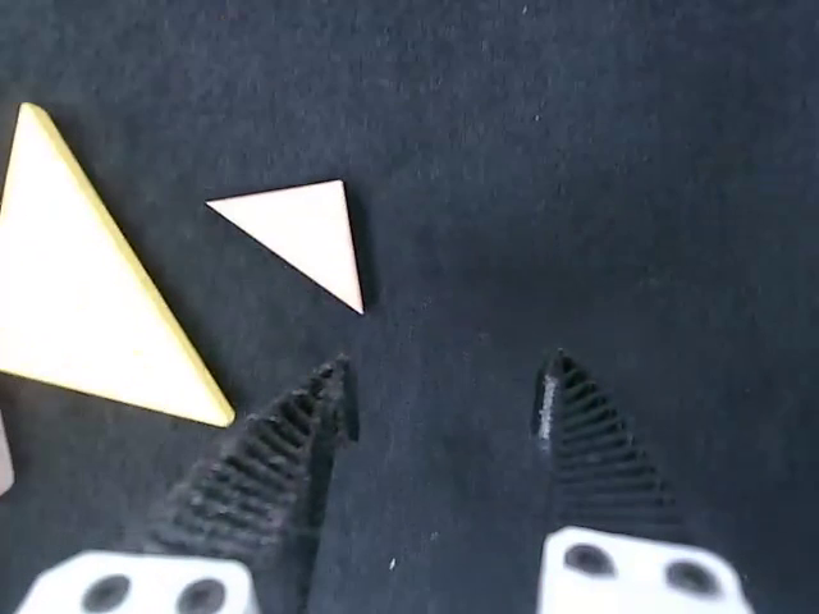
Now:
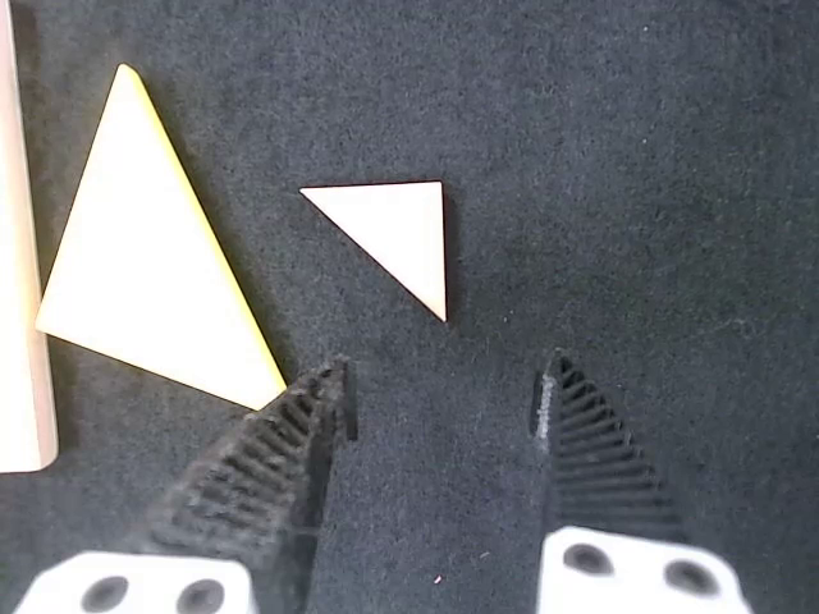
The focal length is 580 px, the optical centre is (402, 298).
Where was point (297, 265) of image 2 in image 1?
[217, 277]
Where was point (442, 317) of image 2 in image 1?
[359, 311]
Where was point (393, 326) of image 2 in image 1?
[317, 325]
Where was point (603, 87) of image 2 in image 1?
[490, 73]
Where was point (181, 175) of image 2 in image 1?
[94, 203]
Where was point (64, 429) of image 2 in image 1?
[18, 456]
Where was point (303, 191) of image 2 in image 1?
[211, 204]
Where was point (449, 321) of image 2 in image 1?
[368, 314]
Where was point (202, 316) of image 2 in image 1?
[131, 336]
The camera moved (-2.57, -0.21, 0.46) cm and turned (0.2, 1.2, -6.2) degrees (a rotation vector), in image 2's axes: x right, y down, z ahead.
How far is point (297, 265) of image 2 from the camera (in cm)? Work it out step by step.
Same point in image 1: (217, 277)
Lens distortion: small
Without the rotation = (217, 277) rotated by (-0.2, -1.2, 6.2) degrees = (207, 258)
Shift in x = 207 − 297 = -90 px
Pixels from centre = 207 − 402 = -195 px
Depth = (focal length × move right − pixels from centre × move ahead) / shift = (580 × (-2.57) − (-195) × 0.46) / (-90) = (-1490.6 − (-89.7)) / (-90) = -1400.9 / (-90) = 15.6 cm
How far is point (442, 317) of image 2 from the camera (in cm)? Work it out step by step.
Same point in image 1: (359, 311)
Lens distortion: small
Without the rotation = (359, 311) rotated by (-0.2, -1.2, 6.2) degrees = (346, 308)
Shift in x = 346 − 442 = -96 px
Pixels from centre = 346 − 402 = -56 px
Depth = (focal length × move right − pixels from centre × move ahead) / shift = (580 × (-2.57) − (-56) × 0.46) / (-96) = (-1490.6 − (-25.76)) / (-96) = -1464.84 / (-96) = 15.3 cm
